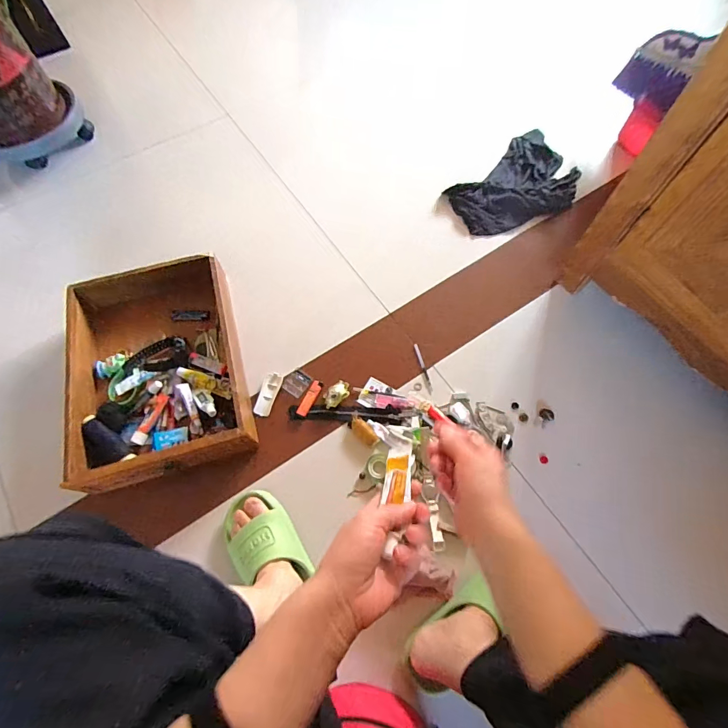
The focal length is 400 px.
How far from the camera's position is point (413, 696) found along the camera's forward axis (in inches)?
23.04

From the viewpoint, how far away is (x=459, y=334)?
82.8 cm

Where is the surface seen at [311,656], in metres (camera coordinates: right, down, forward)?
(-0.038, 0.212, 0.291)

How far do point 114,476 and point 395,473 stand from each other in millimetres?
520

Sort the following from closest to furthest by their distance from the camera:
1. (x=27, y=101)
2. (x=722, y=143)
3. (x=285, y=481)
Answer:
(x=722, y=143) < (x=285, y=481) < (x=27, y=101)

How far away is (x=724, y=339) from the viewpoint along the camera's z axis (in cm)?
62.5

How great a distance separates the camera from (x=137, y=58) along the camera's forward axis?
1.17m

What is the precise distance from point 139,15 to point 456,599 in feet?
5.46

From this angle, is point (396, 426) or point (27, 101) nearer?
point (396, 426)

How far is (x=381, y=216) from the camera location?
3.321ft

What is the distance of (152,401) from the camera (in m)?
0.75

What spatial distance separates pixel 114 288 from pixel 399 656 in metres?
0.87

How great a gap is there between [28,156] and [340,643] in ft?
4.47

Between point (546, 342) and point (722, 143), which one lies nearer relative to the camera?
point (722, 143)

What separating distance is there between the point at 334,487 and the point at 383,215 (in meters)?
0.67

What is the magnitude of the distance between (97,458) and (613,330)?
3.297ft

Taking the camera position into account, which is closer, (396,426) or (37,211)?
(396,426)

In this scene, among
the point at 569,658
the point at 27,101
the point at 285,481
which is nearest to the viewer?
the point at 569,658

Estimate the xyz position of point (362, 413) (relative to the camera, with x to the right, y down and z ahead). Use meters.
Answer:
(-0.003, 0.095, 0.768)

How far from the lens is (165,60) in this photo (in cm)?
119.2

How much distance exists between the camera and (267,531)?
0.64 metres

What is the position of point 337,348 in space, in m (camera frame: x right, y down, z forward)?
(-0.054, -0.033, 0.832)

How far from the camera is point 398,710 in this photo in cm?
52.8
